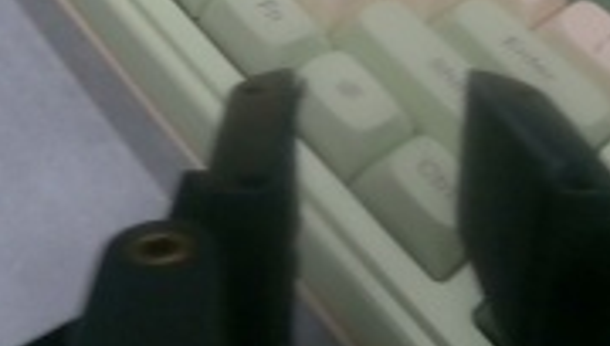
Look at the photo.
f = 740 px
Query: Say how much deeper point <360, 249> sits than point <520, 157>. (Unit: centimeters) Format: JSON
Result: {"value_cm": 4.3}
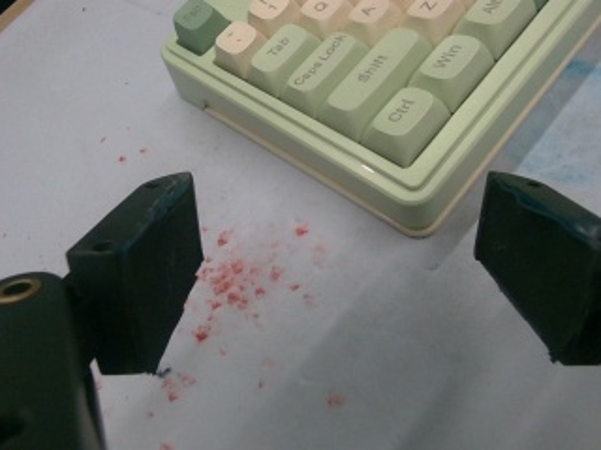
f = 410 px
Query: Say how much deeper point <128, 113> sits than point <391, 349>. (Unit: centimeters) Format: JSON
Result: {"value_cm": 10.2}
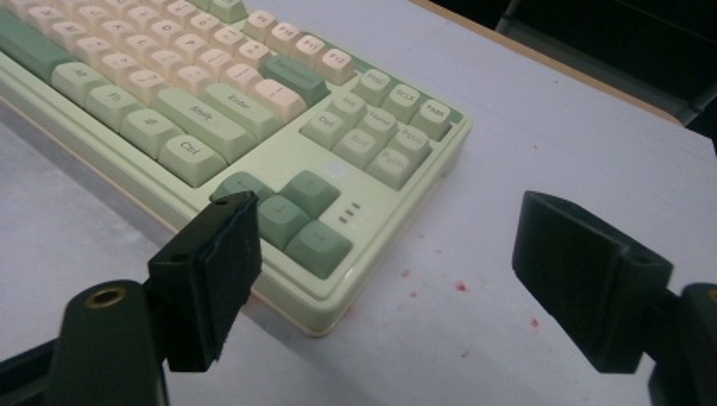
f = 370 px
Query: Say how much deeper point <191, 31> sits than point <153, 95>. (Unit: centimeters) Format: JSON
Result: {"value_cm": 3.8}
